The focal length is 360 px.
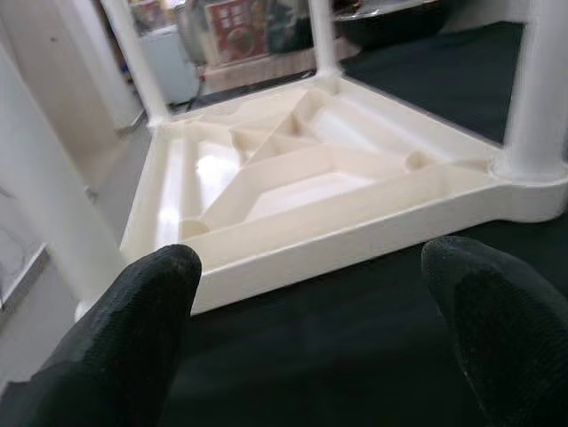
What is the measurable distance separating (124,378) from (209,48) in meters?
1.28

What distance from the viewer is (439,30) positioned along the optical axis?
96.1 centimetres

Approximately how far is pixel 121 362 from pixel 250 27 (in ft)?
4.15

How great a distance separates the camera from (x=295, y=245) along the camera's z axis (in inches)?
10.04

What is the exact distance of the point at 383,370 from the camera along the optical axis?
8.75 inches

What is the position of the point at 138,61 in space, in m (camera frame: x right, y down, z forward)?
(-0.228, -0.238, 0.566)

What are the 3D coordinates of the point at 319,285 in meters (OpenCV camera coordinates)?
(0.027, 0.054, 0.272)

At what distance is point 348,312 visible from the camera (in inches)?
9.94

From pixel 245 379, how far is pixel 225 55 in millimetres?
1163

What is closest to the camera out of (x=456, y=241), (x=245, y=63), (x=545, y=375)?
(x=545, y=375)

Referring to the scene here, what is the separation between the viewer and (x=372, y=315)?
0.25 metres

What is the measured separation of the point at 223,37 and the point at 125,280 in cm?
125.2

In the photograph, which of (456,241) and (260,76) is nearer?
(456,241)

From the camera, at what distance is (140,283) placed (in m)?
0.07

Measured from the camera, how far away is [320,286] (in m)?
0.27

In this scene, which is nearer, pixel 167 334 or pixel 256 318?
pixel 167 334

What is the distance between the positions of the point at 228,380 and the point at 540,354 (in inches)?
8.35

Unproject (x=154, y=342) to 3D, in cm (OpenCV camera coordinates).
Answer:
(-2.6, 2.6, 7.2)

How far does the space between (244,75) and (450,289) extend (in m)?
1.23

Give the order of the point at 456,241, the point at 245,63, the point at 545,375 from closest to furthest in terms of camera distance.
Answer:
1. the point at 545,375
2. the point at 456,241
3. the point at 245,63

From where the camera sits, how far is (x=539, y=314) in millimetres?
62

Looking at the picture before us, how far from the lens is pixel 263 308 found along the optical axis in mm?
268

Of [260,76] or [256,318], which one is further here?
[260,76]
